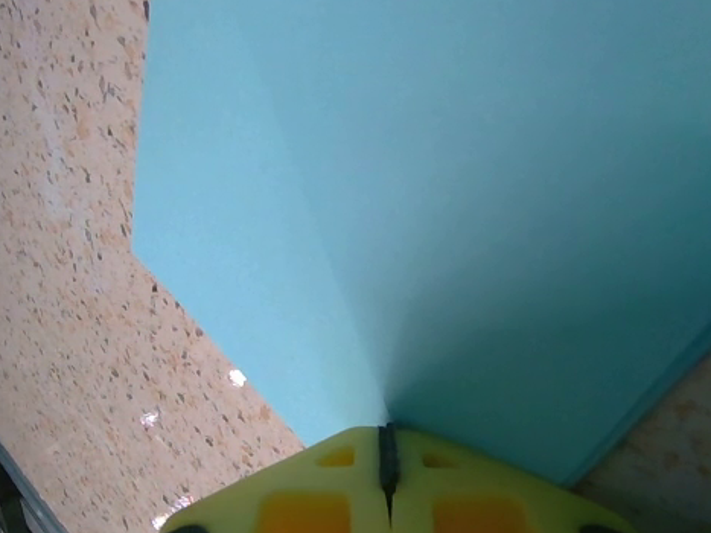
Compared with the point at (516, 253), is the point at (213, 66) closer to the camera? Return a boolean.
false

is the camera less than 140 millimeters away from the point at (238, 521)
Return a boolean.
true

Tell me how far it is between the point at (238, 521) and the point at (516, 253). Tell me briefly.
~42 millimeters

What's the as-the-crow-flies distance from the point at (457, 443) to the point at (267, 472)? Answer in a sentence.
I'd say 26 millimeters.

Where along the depth axis is the point at (267, 472), counting from the camera? Tell me briefly.
About 76 millimeters from the camera.

Estimate the distance from the camera to the point at (382, 19). Answer in a sentence.
The depth is 69 millimeters.

How far does the point at (489, 434) sit from the point at (213, 66)? Tell me briefly.
About 69 millimeters.

